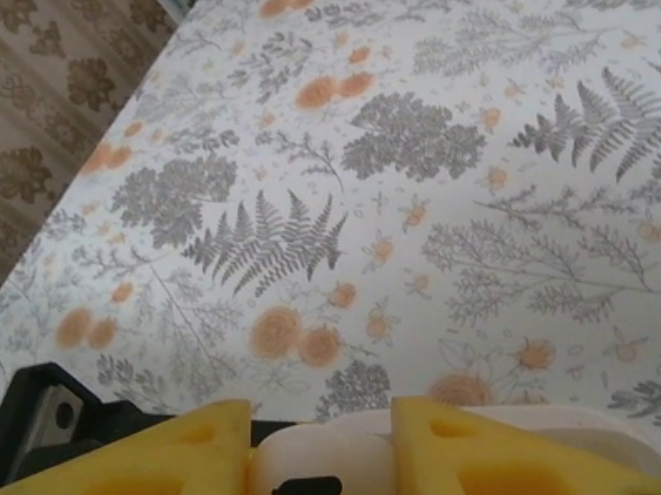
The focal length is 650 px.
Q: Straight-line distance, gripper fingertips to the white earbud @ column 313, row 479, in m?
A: Distance is 0.015 metres.
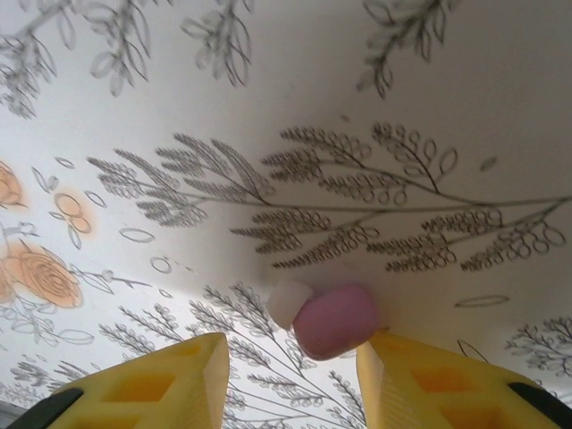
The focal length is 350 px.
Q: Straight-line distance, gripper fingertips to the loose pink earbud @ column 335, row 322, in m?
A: Distance is 0.018 metres.
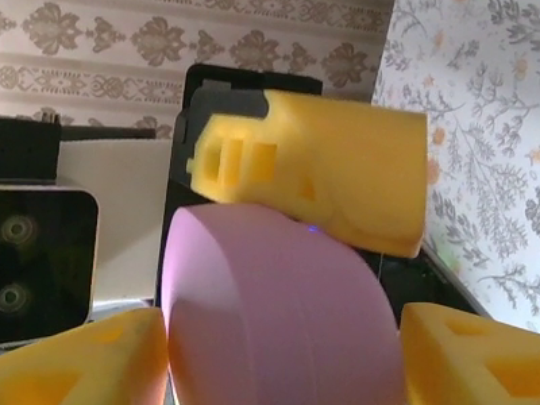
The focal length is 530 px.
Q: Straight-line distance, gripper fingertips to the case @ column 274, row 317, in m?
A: Distance is 0.025 metres.
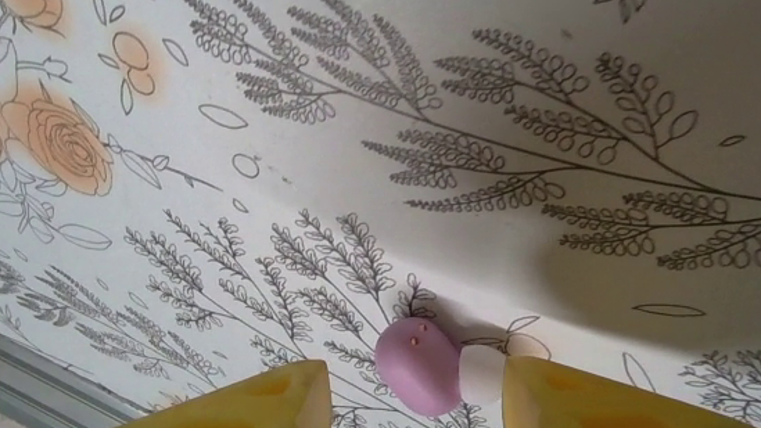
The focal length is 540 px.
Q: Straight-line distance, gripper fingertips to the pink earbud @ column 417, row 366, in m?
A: Distance is 0.013 metres.
